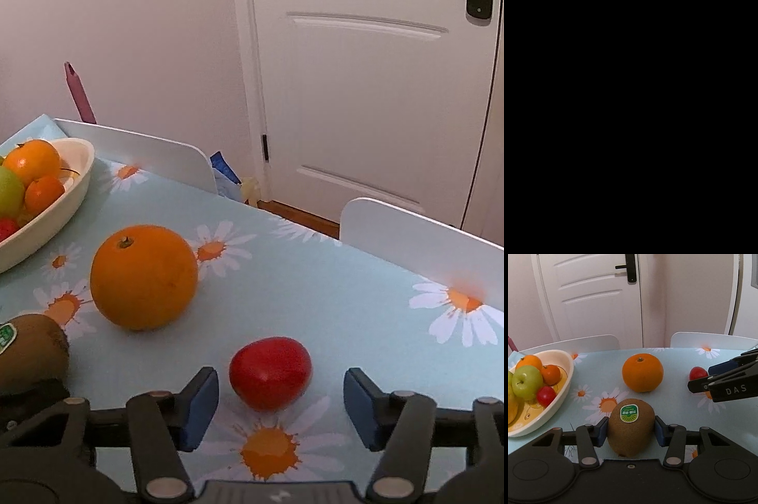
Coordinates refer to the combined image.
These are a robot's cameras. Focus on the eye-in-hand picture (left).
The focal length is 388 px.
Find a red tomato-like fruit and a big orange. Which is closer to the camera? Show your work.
Red tomato-like fruit: at (271, 373), depth ≈ 15.2 cm
Big orange: at (144, 277), depth ≈ 17.5 cm
Depths: 15.2 < 17.5
Answer: red tomato-like fruit
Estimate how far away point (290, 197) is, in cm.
151.7
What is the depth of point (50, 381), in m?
0.154
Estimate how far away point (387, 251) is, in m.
0.214
